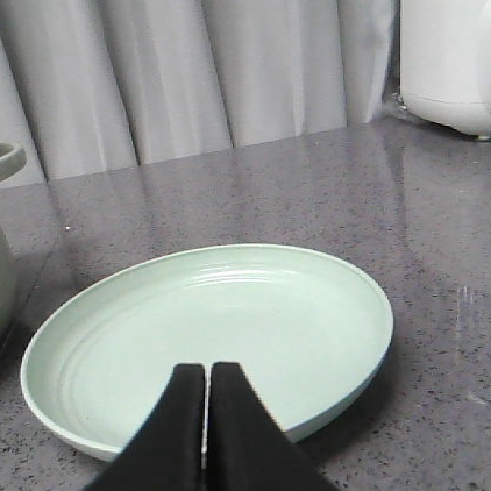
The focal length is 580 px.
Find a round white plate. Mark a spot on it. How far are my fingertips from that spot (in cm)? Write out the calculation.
Where the fingertips would meet: pixel (207, 407), depth ≈ 12.0 cm
Round white plate: pixel (292, 313), depth ≈ 34.8 cm
Ahead = object depth − fingertip depth = 34.8 − 12.0 = 22.8 cm
Right of the fingertips ≈ 5.1 cm
Down from the fingertips ≈ 0.0 cm
Distance = √(ahead² + right² + down²) = √(22.8² + 5.1² + 0.0²) = 23.4 cm
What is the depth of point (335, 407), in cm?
24.4
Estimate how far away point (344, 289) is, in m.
0.336
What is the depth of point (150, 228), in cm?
55.1
